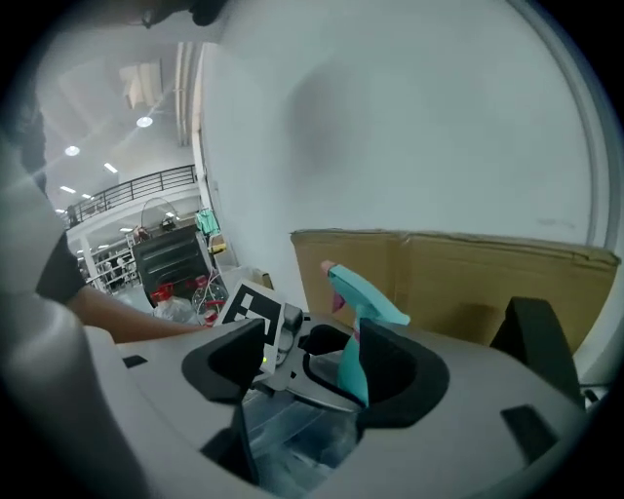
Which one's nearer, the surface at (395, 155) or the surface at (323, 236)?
the surface at (395, 155)
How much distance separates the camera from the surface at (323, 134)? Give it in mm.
roughly 244 mm
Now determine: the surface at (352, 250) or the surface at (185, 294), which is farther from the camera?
the surface at (185, 294)
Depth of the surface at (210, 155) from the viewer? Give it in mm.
roughly 1292 mm
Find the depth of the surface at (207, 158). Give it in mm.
roughly 1424 mm
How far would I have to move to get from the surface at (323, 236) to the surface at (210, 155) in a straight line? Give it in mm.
roughly 1801 mm
